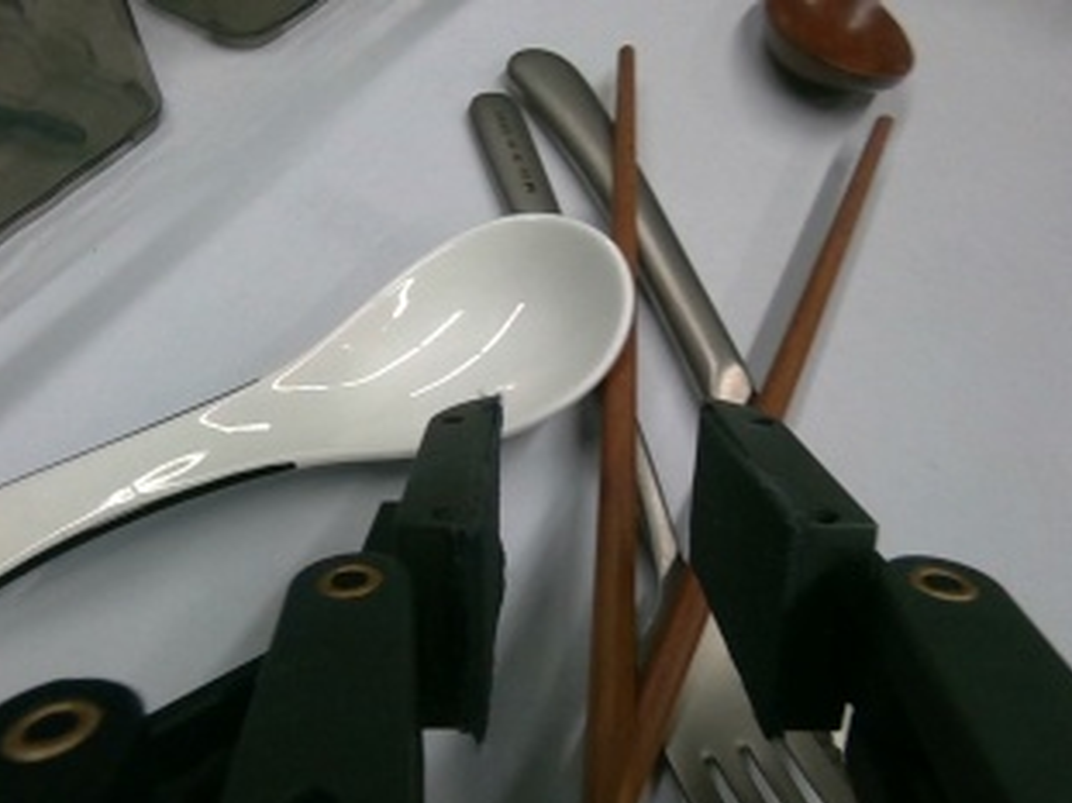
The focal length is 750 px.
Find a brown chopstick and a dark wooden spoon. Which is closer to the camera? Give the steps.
Brown chopstick: at (618, 535), depth ≈ 12.6 cm
Dark wooden spoon: at (835, 39), depth ≈ 19.8 cm
Compare the depths: 12.6 < 19.8
Answer: brown chopstick
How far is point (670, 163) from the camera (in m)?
0.187
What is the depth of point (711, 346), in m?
0.152
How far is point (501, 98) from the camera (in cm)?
18.6
